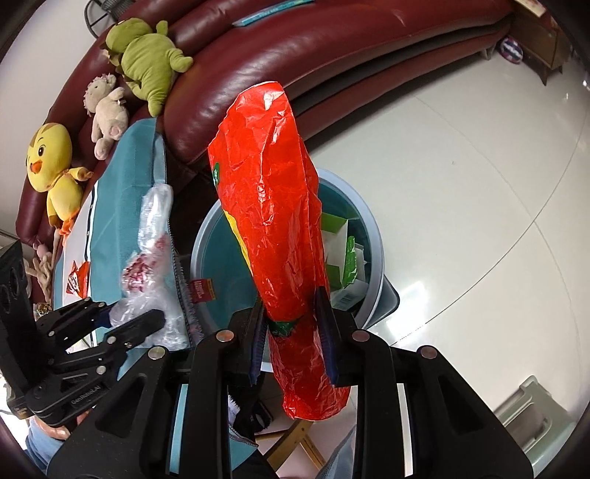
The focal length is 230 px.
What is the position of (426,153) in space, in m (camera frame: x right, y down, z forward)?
(0.441, -0.275, 0.613)

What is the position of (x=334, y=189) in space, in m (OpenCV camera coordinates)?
(0.046, -0.052, 0.237)

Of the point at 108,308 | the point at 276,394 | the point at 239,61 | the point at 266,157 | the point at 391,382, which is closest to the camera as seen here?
the point at 391,382

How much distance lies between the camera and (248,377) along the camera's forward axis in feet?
0.204

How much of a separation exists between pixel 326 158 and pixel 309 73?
0.347 metres

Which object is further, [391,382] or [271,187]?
[271,187]

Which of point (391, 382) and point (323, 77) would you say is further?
point (323, 77)

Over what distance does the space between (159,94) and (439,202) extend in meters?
0.933

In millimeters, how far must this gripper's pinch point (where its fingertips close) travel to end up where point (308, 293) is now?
28

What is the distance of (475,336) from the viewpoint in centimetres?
42.4

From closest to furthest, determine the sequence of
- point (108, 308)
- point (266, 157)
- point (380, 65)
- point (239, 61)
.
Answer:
1. point (266, 157)
2. point (108, 308)
3. point (239, 61)
4. point (380, 65)

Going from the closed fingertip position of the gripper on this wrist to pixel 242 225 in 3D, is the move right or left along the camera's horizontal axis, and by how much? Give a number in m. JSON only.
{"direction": "left", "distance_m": 0.022}

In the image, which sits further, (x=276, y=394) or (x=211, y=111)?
(x=276, y=394)

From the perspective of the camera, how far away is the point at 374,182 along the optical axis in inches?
25.99

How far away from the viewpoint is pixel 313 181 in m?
0.109

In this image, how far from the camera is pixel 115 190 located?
342 mm

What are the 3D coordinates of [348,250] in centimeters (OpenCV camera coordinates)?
(7.1, 1.6, 27.7)

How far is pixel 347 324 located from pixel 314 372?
0.041 meters

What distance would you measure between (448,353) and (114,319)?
27.37 inches

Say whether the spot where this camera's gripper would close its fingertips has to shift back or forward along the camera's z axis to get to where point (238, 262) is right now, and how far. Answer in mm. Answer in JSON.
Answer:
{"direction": "forward", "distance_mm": 204}

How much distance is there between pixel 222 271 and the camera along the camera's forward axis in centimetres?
30.7

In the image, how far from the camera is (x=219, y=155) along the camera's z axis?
10.3 centimetres

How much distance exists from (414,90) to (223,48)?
29.03 inches

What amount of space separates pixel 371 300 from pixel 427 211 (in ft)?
1.710

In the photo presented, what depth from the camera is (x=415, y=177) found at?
0.612 metres

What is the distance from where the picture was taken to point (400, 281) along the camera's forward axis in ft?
1.835

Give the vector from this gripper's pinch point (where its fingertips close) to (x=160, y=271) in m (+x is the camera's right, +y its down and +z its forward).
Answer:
(-0.103, -0.010, 0.024)
